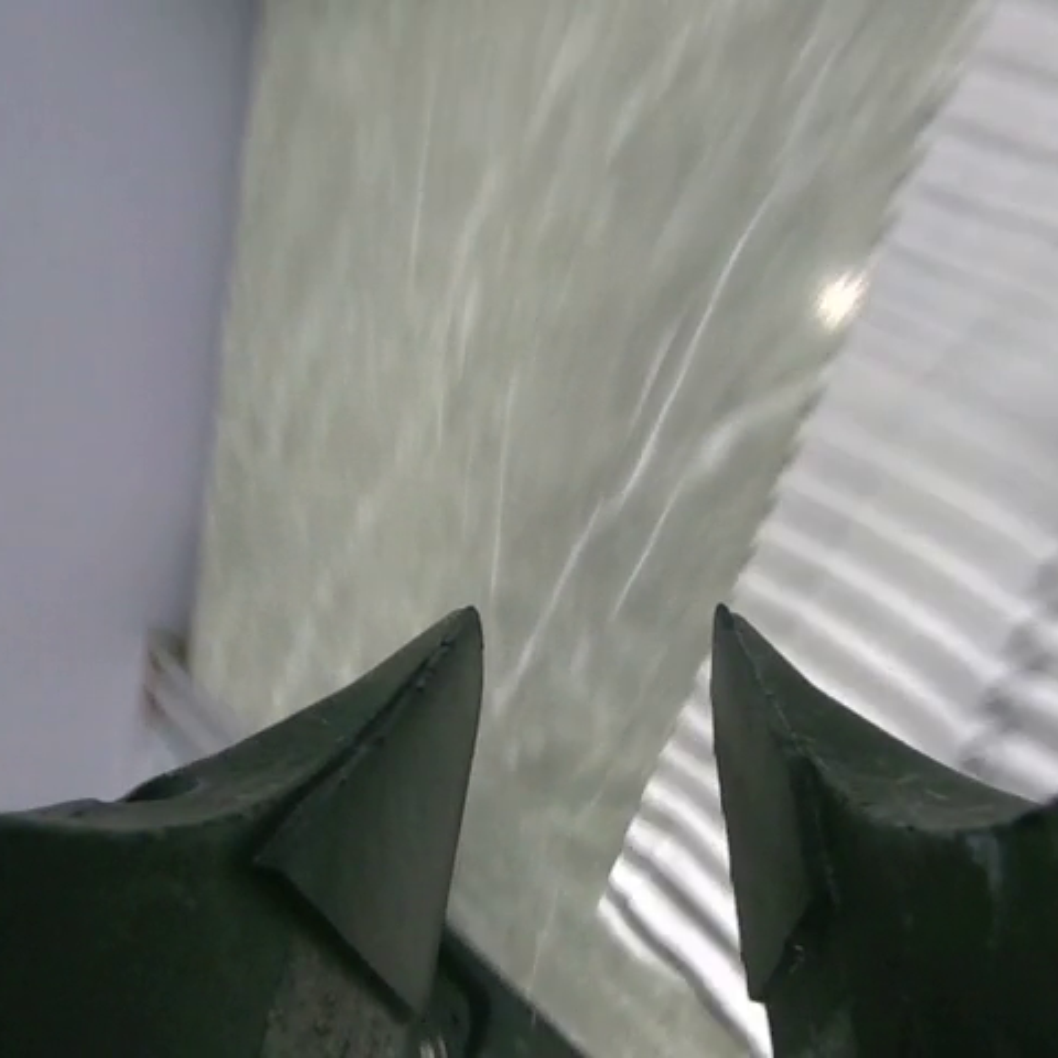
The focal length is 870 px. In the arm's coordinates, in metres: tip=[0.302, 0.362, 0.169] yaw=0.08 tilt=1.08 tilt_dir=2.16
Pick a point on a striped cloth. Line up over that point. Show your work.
Striped cloth: at (1030, 552)
Where the gripper would land: (944, 589)
Error right in the picture ≈ 0.025 m
Error up in the picture ≈ 0.012 m
Picture right, in the arm's axes = (cos(yaw), sin(yaw)) = (cos(0.08), sin(0.08)) = (0.997, 0.080)
Picture up, in the arm's axes = (-sin(yaw), cos(yaw)) = (-0.080, 0.997)
Move = error right × picture right + error up × picture up = 0.025 × (0.997, 0.080) + 0.012 × (-0.080, 0.997) = (0.024, 0.014) m
Goal = tip + move = (0.302, 0.362) + (0.024, 0.014) = (0.326, 0.376) m
Distance to move = √(0.024² + 0.014²) = 0.028 m
Lined up already (within 0.02 m)? 0.028 ≥ 0.02, so no
